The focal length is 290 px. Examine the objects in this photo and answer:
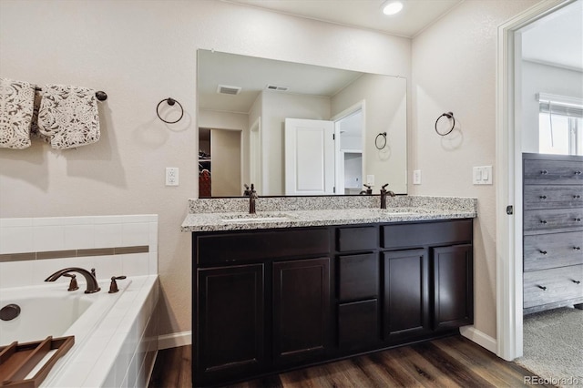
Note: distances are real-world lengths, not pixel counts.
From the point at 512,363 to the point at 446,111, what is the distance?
1.74 m

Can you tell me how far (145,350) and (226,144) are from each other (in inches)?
53.5

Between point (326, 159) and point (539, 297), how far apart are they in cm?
203

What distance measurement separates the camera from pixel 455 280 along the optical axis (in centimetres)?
196

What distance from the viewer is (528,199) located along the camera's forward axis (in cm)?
222

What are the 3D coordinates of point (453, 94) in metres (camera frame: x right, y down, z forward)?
(1.22, -0.75, 2.15)

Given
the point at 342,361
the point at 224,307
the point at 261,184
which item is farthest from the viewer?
the point at 261,184

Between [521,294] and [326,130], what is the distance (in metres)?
1.74

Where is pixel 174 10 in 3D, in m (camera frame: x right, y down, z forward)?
(-0.80, -1.25, 1.95)

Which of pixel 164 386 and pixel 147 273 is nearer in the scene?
pixel 164 386

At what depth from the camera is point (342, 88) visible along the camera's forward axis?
238 centimetres

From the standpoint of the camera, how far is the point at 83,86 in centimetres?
178

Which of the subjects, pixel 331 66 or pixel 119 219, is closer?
pixel 119 219

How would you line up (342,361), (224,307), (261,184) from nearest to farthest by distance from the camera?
(224,307), (342,361), (261,184)

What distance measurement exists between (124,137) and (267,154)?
97 centimetres

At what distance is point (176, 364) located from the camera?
174 centimetres

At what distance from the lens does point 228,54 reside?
6.79 ft

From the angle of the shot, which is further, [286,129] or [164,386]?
[286,129]

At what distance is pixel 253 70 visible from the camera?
85.3 inches

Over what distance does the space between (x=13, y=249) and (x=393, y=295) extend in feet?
7.55

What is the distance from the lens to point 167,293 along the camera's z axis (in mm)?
1938

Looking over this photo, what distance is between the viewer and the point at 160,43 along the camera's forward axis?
1.92m

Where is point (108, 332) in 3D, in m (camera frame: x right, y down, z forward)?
(-0.73, 0.56, 1.14)
